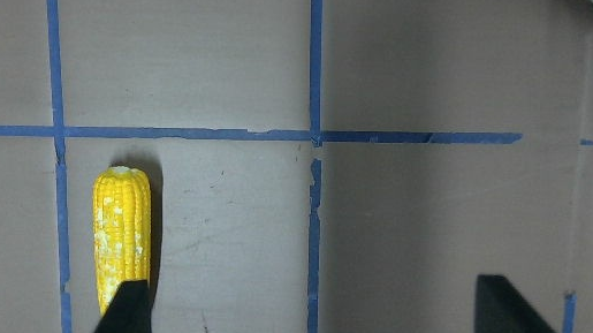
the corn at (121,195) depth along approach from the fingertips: 0.290 meters.
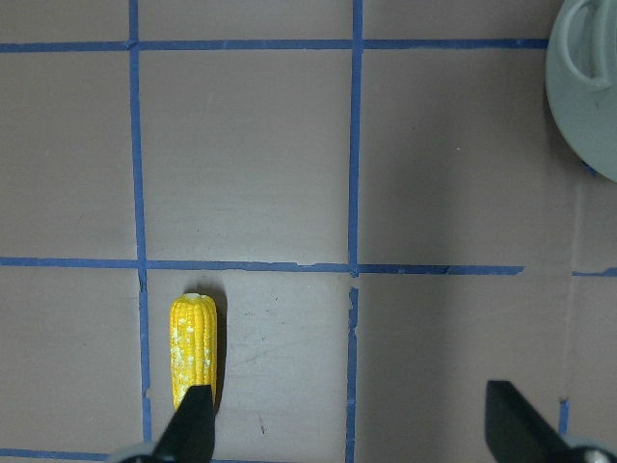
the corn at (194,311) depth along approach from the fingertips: 0.298 meters.
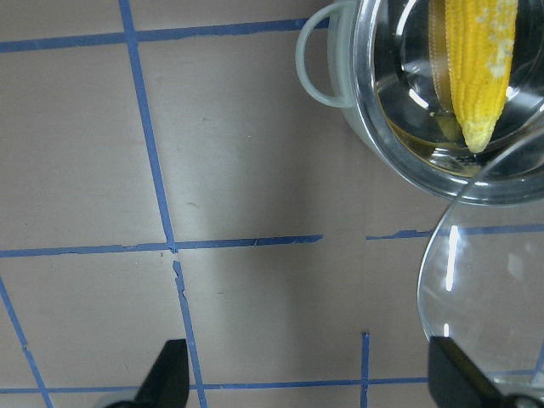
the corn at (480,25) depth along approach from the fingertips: 0.155 meters.
